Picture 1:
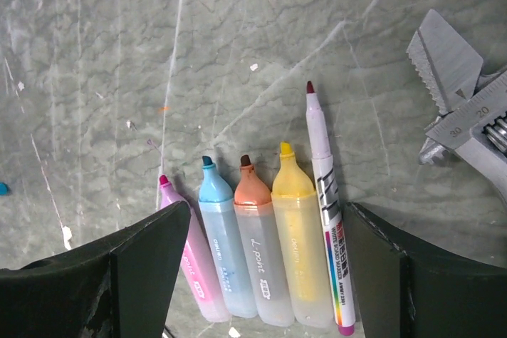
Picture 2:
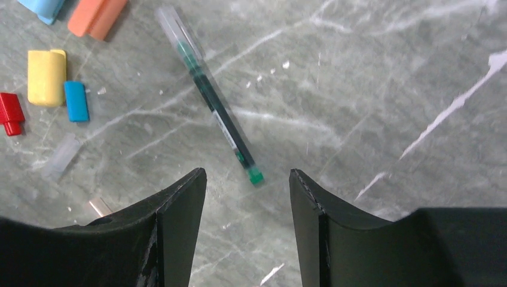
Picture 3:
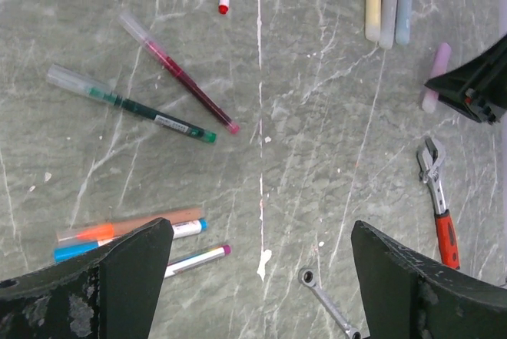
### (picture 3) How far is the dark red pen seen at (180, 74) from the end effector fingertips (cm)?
21.1cm.

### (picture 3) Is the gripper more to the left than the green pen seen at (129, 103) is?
No.

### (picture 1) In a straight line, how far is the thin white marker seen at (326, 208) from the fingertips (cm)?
2.8cm.

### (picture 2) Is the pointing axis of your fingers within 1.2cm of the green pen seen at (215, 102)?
No.

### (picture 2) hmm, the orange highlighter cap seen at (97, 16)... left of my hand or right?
Left.

